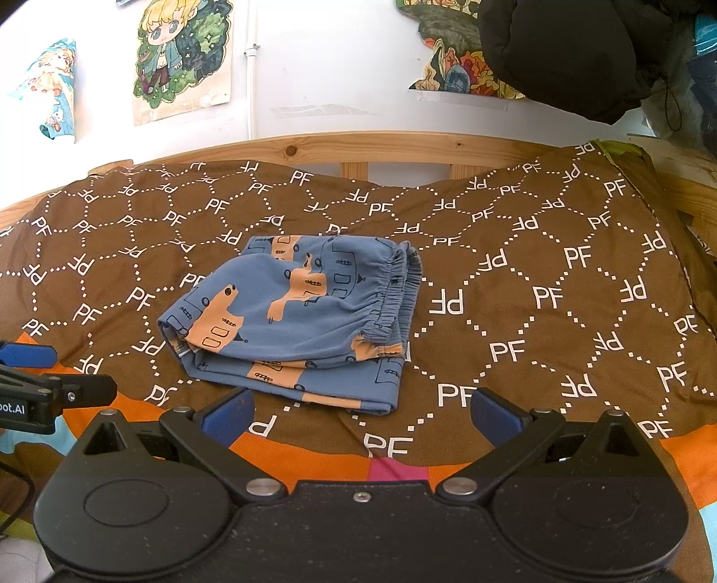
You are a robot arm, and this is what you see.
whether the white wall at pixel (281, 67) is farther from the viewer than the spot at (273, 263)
yes

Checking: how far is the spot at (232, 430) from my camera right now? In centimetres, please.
10.6 centimetres

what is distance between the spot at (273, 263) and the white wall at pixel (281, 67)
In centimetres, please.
45.1 centimetres

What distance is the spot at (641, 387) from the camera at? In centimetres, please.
19.2 centimetres

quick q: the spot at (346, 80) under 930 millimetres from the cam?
yes

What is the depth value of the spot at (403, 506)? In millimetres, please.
51 millimetres

